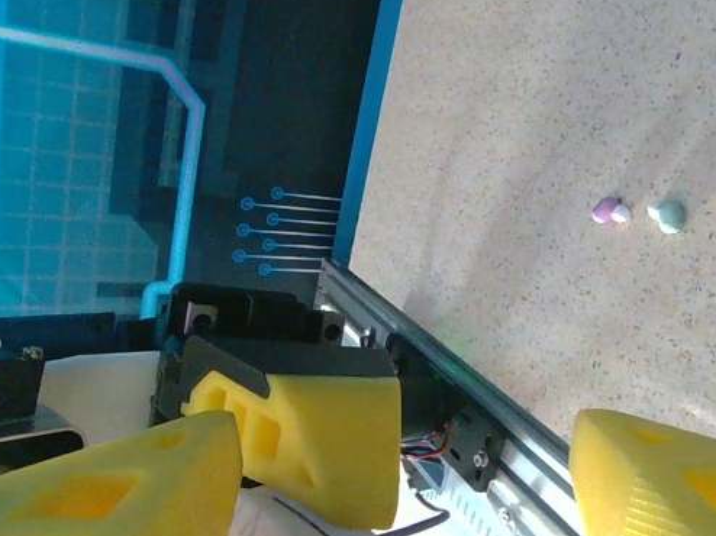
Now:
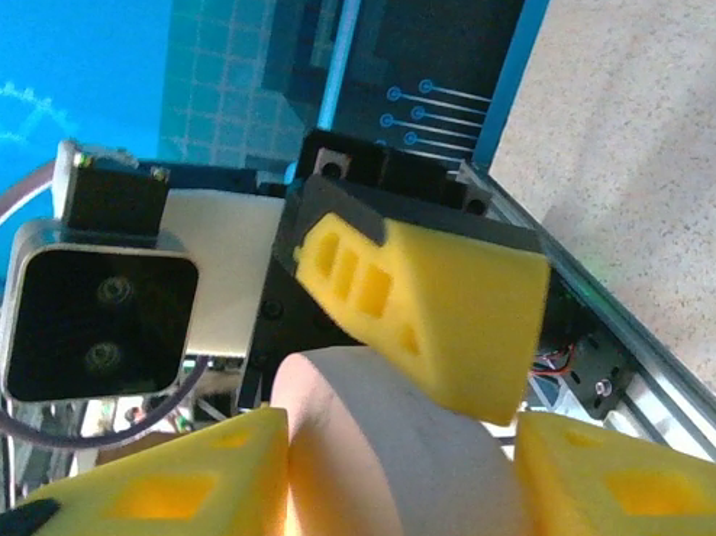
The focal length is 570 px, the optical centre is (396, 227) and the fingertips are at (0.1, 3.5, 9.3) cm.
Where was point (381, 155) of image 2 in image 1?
[246, 300]
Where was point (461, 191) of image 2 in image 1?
[319, 319]
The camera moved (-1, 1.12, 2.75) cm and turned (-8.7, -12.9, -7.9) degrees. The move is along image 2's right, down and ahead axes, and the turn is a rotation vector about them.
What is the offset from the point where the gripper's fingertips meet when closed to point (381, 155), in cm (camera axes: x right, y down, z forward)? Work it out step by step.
Match in image 1: (246, 300)
Lens distortion: small
Corrected for the turn = (246, 300) rotated by (8.7, 12.9, 7.9) degrees = (376, 200)
Shift in y = 200 - 155 = 45 px
Pixels from centre = 200 - 227 = -27 px
Depth = (focal length * move down - pixels from centre * move ahead) / shift = (570 * 1.12 - (-27) * 2.75) / 45 = (638.4 - (-74.25)) / 45 = 712.65 / 45 = 15.8 cm
Right of the camera = (x - centre x) * depth / focal length = (381 - 396) * 15.8 / 570 = -0.4 cm
Down from the camera = (y - centre y) * depth / focal length = (155 - 227) * 15.8 / 570 = -2.0 cm
From the fingertips = (right, down, depth) - fingertips = (-0.4, -2.0, 15.8) - (0.1, 3.5, 9.3) = (-0.5, -5.5, 6.5) cm
Between the fingers? no
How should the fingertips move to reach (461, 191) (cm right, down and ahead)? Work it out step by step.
Match in image 1: (319, 319)
Lens distortion: small
Corrected for the turn = (319, 319) rotated by (8.7, 12.9, 7.9) degrees = (442, 229)
Shift in y = 229 - 191 = 38 px
Pixels from centre = 229 - 227 = 2 px
Depth = (focal length * move down - pixels from centre * move ahead) / shift = (570 * 1.12 - 2 * 2.75) / 38 = (638.4 - 5.5) / 38 = 632.9 / 38 = 16.7 cm
Right of the camera = (x - centre x) * depth / focal length = (461 - 396) * 16.7 / 570 = 1.9 cm
Down from the camera = (y - centre y) * depth / focal length = (191 - 227) * 16.7 / 570 = -1.1 cm
From the fingertips = (right, down, depth) - fingertips = (1.9, -1.1, 16.7) - (0.1, 3.5, 9.3) = (1.8, -4.6, 7.4) cm
Between the fingers? no
